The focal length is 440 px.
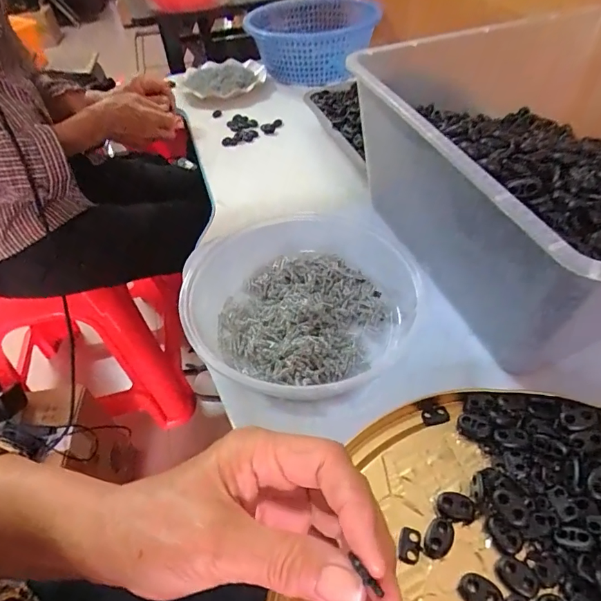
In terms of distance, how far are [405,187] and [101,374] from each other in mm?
1152

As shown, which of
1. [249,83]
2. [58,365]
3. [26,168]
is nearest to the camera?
[26,168]

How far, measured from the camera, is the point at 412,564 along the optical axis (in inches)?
10.03

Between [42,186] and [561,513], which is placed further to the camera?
[42,186]

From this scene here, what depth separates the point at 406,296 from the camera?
0.370 meters

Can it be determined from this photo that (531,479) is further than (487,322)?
No

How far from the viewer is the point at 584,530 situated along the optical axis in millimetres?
247

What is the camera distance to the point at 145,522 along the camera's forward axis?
0.191 meters

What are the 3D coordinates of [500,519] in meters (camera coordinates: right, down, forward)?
(0.118, 0.130, 0.259)

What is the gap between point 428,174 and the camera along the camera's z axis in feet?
1.057

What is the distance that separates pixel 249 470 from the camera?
7.64 inches

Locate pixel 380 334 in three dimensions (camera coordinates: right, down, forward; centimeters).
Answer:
(6.6, 2.8, 36.1)

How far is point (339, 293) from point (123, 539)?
246 millimetres

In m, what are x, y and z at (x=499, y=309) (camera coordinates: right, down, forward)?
(0.143, 0.006, 0.315)

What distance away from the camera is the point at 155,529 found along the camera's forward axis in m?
0.187

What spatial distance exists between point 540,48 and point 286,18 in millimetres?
778

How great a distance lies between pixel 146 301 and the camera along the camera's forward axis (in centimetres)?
122.0

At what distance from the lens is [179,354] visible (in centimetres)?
121.6

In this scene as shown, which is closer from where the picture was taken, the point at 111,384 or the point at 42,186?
the point at 42,186

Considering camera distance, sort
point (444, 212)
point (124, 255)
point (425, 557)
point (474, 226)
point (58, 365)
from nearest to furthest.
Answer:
point (425, 557)
point (474, 226)
point (444, 212)
point (124, 255)
point (58, 365)

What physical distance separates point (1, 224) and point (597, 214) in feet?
2.458

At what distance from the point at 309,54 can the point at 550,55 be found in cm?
48.6

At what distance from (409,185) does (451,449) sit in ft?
0.682
